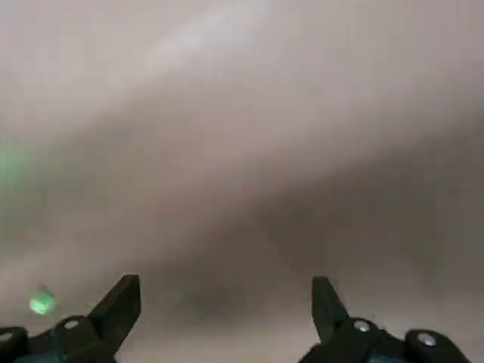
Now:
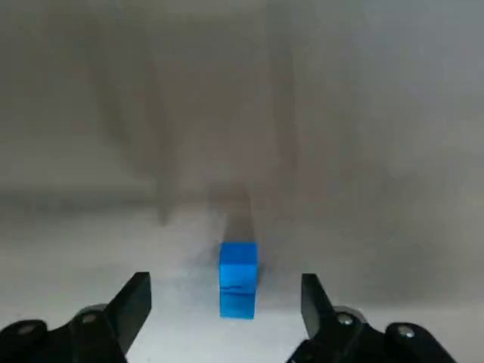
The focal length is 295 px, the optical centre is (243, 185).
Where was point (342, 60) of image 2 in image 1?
[393, 283]
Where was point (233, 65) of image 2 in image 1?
[348, 290]
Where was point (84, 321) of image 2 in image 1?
on the gripper
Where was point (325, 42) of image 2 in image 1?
[384, 278]
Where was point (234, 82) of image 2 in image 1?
[350, 296]
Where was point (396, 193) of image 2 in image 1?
[443, 330]
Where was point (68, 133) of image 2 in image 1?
[284, 320]
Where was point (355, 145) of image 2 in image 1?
[412, 312]
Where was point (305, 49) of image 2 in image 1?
[376, 282]
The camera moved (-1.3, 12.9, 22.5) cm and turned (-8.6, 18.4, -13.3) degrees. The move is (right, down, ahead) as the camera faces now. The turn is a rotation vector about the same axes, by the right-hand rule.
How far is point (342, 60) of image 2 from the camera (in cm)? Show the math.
Match in image 1: (393, 283)
Lens distortion: small
Without the rotation = (393, 283) rotated by (8.6, -18.4, 13.3) degrees = (267, 247)
Parallax in y = 247 − 60 = 187 px
Pixels from centre = 247 − 185 = 62 px
Depth = (focal length × move down − pixels from centre × move ahead) / parallax = (295 × 12.9 − 62 × 22.5) / 187 = (3805.5 − 1395) / 187 = 2410.5 / 187 = 12.9 cm
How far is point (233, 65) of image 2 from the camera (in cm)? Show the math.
Match in image 1: (348, 290)
Lens distortion: small
Without the rotation = (348, 290) rotated by (8.6, -18.4, 13.3) degrees = (228, 248)
Parallax in y = 248 − 65 = 183 px
Pixels from centre = 248 − 185 = 63 px
Depth = (focal length × move down − pixels from centre × move ahead) / parallax = (295 × 12.9 − 63 × 22.5) / 183 = (3805.5 − 1417.5) / 183 = 2388 / 183 = 13.0 cm
